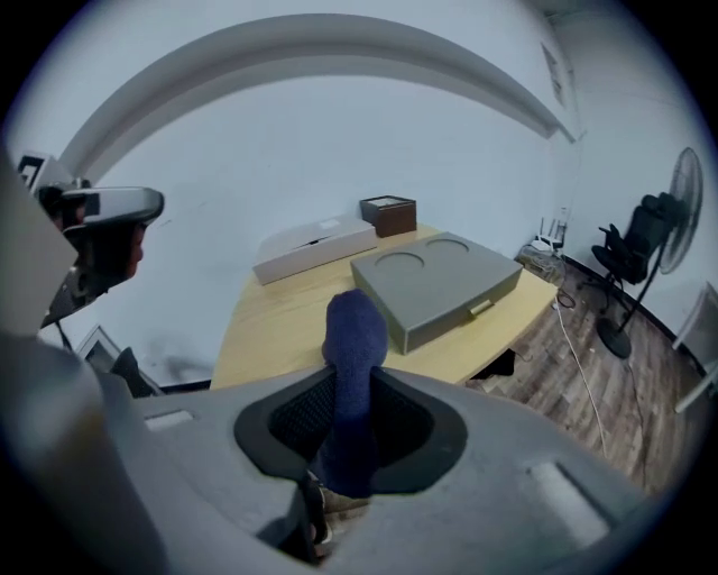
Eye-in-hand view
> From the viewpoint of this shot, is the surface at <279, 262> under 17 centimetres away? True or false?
false
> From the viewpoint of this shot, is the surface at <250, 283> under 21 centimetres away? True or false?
false
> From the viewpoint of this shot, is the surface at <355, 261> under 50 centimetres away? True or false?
true
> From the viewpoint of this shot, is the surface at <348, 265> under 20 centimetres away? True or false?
false
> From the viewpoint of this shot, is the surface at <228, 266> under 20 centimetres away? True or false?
false
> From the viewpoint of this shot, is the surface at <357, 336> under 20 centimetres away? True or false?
true
